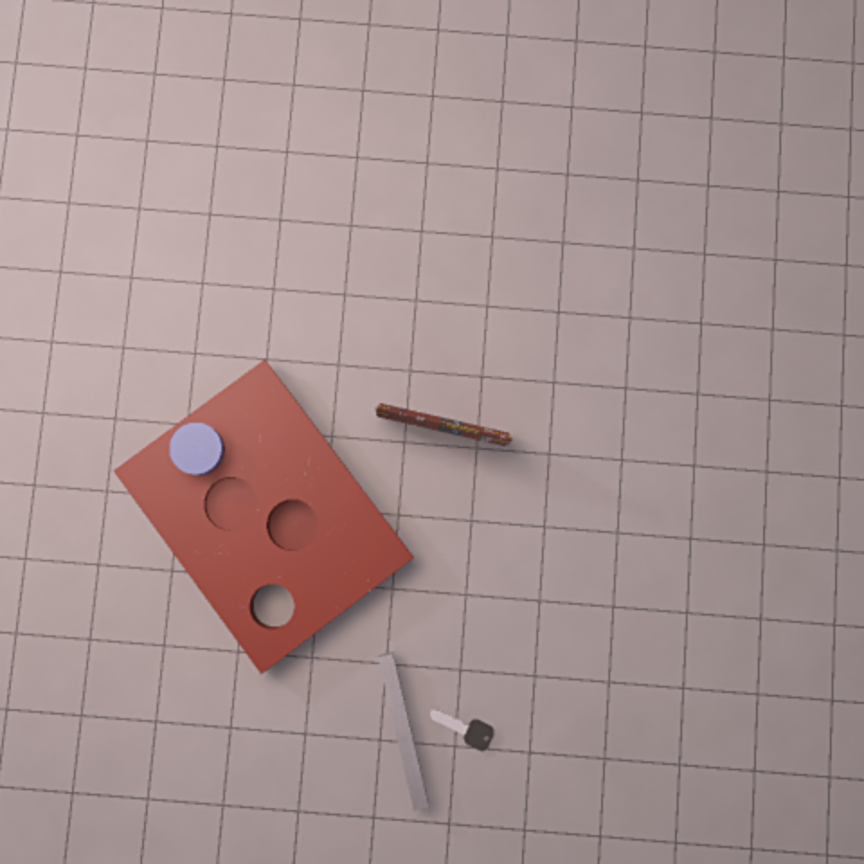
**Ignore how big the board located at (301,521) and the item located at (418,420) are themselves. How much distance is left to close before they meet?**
Approximately 4.1 cm.

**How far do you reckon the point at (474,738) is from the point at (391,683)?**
Approximately 7.4 cm.

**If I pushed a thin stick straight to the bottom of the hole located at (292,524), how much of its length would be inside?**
Approximately 1.4 cm.

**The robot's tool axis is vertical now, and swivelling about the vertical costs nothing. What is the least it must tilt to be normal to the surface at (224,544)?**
Approximately 0 deg.

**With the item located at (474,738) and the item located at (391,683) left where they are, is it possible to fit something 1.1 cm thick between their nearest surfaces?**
Yes.

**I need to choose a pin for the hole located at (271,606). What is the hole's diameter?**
Approximately 3.2 cm.

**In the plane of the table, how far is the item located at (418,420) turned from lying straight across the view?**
Approximately 13 deg.

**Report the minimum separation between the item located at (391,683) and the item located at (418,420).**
Approximately 16.8 cm.

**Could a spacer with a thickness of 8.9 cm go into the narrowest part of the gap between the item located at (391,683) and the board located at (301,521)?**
No.

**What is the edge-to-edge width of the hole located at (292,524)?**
Approximately 3.8 cm.

